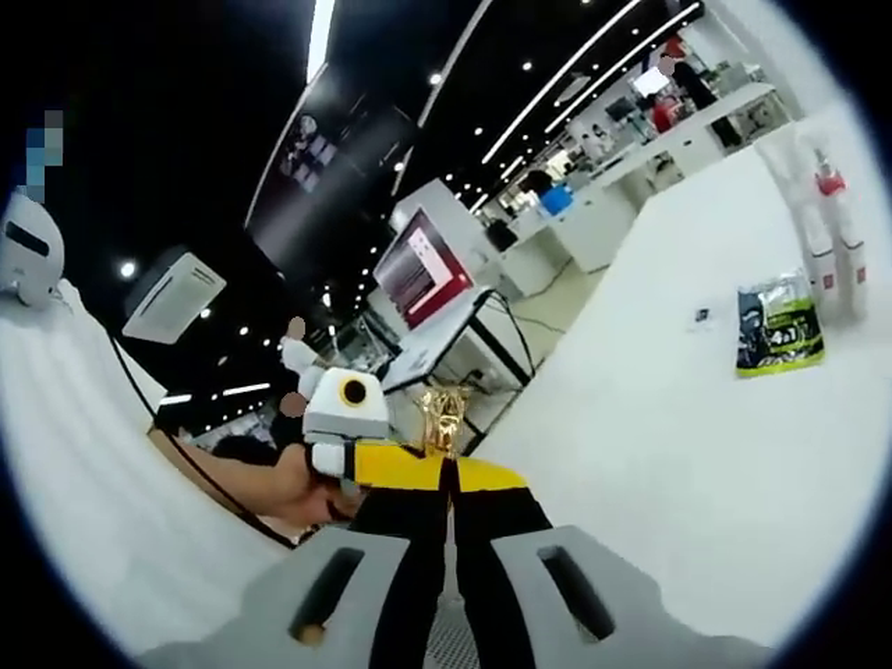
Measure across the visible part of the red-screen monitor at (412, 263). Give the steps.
Real span ≈ 21.8 cm
Edges: (394, 238), (442, 305)
Span in the image = sqrt((442 - 394)^2 + (305 - 238)^2) = 82 px
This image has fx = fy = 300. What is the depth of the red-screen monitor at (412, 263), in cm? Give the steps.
Depth = focal length * real span / span in the image = 300 * 21.8 / 82 = 79.8 cm
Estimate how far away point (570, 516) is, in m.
0.24
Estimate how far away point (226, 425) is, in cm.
416.4
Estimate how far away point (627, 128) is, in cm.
376.5
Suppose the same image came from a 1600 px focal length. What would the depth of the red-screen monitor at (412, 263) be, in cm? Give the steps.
Depth = focal length * real span / span in the image = 1600 * 21.8 / 82 = 425.4 cm
